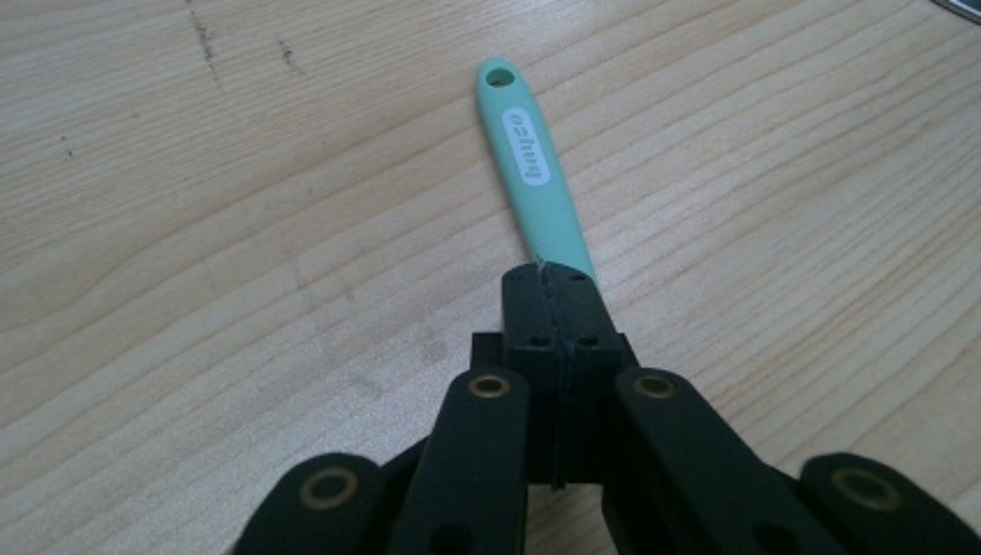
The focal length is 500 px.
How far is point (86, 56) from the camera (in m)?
0.147
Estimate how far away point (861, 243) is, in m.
0.122
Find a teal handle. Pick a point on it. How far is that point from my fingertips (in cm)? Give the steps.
Where the fingertips would meet: pixel (536, 306), depth ~ 11.2 cm
Teal handle: pixel (517, 128), depth ~ 12.8 cm
Forward = object depth - fingertip depth = 12.8 - 11.2 = 1.6 cm
Right of the fingertips ~ -0.3 cm
Down from the fingertips ~ -4.5 cm
Total distance = sqrt(forward**2 + right**2 + down**2) = sqrt(1.6**2 + (-0.3)**2 + (-4.5)**2) = 4.8 cm
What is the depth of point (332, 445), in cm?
10.4
